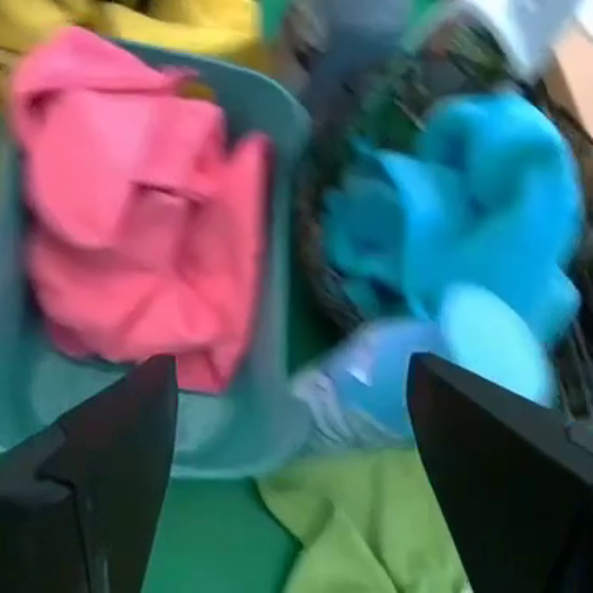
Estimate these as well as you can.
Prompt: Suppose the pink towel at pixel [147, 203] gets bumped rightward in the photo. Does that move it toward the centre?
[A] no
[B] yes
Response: [B] yes

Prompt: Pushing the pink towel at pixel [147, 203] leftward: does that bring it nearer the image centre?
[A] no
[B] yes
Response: [A] no

